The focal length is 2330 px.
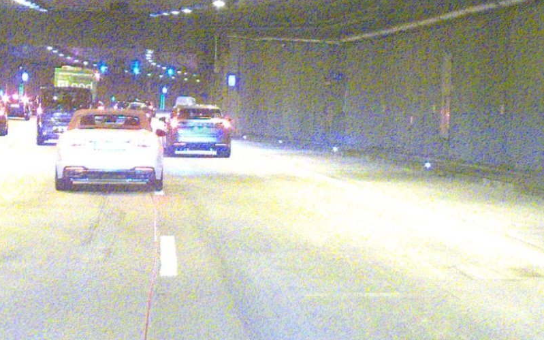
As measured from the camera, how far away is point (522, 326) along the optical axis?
51.8 feet

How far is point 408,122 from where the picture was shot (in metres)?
68.1

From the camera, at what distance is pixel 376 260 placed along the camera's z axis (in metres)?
22.0

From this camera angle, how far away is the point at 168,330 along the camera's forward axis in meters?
15.3

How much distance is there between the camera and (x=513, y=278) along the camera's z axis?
65.2 ft

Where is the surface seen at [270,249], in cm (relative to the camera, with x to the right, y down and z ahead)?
(-2, 79, 2349)

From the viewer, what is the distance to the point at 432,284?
1929cm

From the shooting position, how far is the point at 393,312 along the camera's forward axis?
16719mm

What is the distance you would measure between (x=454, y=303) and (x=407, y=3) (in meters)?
49.0

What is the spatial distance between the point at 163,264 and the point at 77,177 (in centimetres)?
1726

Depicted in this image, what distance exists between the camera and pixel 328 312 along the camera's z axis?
1666 centimetres

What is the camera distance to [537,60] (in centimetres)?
4779

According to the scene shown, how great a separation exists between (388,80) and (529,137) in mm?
25641

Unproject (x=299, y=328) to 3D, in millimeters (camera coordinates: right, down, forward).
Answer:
(181, 1048, 15527)

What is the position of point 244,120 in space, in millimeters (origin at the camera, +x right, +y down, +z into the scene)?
(-761, -1327, 63548)
